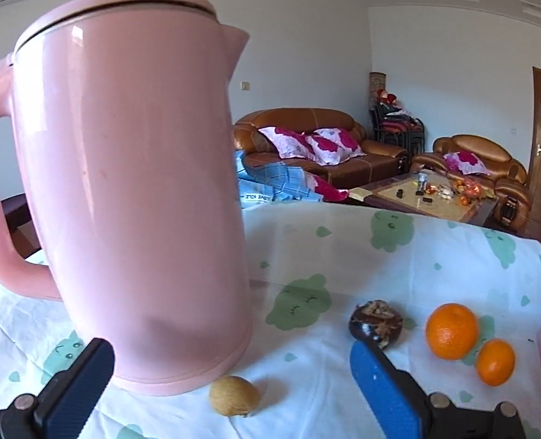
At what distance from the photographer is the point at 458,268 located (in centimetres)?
23.0

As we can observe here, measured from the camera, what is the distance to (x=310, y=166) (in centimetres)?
211.8

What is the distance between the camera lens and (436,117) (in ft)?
11.377

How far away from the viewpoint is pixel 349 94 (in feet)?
12.052

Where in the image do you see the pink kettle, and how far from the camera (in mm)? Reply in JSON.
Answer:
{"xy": [132, 201], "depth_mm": 114}

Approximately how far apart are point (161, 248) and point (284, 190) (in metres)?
1.230

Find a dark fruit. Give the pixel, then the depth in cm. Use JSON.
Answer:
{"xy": [375, 325], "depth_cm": 18.8}

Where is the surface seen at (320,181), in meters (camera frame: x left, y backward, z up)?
(-0.275, -1.540, 0.207)

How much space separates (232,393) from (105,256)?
102 millimetres

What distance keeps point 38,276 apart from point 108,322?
7.7cm

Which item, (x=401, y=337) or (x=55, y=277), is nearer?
(x=55, y=277)

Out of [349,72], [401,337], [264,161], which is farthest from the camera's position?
[349,72]

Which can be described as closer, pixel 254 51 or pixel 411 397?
pixel 411 397

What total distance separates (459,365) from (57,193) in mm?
289

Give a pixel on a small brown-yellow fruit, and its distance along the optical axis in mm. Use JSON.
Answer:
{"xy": [234, 401], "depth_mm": 135}

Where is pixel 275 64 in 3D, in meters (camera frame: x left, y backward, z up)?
(-0.105, -2.762, 1.685)

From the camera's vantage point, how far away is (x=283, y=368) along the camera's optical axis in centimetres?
17.5

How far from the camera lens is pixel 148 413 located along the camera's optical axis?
136 millimetres

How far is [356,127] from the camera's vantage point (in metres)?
3.422

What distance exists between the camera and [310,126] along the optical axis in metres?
2.867
